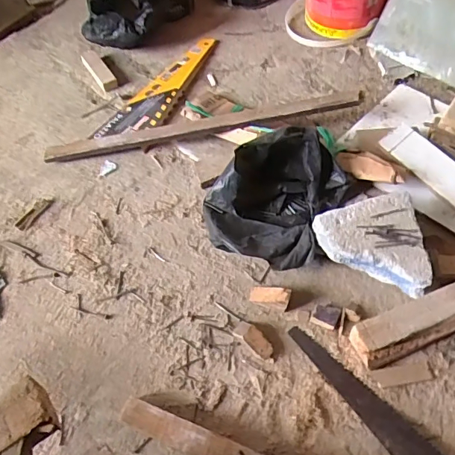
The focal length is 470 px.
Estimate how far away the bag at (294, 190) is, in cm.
61.6
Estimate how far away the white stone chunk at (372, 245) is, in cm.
58.3
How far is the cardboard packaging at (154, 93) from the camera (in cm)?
82.2
